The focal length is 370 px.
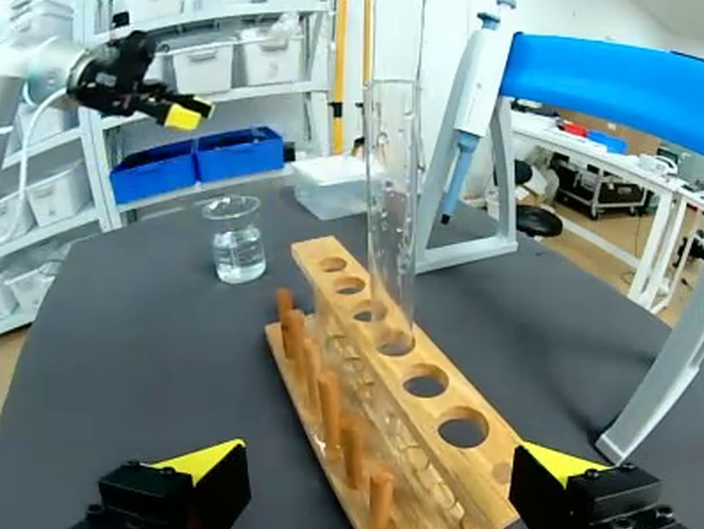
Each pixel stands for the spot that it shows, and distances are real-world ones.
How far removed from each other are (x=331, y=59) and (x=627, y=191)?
2.88 m

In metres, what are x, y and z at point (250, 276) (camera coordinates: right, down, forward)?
(-0.114, 0.012, 0.409)

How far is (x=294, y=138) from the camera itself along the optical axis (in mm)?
2286

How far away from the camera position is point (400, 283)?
6.36 inches

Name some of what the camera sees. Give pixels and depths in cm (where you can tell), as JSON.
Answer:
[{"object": "pipette", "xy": [467, 107], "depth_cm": 29.4}, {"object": "test tube", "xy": [390, 195], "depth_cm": 14.1}, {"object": "blue-barred stand", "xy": [639, 87], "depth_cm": 17.7}, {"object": "beaker", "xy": [232, 241]}, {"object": "wooden rack", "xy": [427, 383]}, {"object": "tip box", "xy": [336, 174], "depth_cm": 55.0}]

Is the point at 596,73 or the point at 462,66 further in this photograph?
the point at 462,66

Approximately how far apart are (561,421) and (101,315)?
0.48 meters

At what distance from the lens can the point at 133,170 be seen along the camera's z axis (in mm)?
1458

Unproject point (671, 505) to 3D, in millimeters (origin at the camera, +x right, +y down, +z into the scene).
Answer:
(214, 153, 139)

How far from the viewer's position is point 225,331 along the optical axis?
0.33 m

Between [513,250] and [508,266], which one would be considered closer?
[508,266]

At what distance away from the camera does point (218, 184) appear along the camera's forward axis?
5.483ft

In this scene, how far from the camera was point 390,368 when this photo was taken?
170mm

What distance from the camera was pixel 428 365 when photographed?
171 mm

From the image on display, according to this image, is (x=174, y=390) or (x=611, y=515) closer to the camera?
(x=611, y=515)

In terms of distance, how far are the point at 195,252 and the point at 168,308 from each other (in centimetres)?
13.4

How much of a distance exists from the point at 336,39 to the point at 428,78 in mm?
1120

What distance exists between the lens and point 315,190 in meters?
0.55
